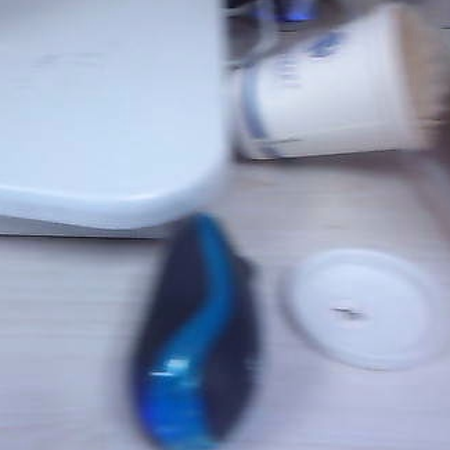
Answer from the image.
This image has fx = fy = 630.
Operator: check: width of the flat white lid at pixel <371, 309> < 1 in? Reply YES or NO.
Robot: NO.
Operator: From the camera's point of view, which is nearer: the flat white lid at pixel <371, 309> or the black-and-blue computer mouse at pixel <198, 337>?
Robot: Going with the black-and-blue computer mouse.
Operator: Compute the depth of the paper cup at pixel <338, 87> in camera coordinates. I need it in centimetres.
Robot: The camera is 30.8 cm from the paper cup at pixel <338, 87>.
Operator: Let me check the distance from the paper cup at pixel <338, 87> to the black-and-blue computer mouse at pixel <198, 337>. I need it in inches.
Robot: It's about 6.3 in.
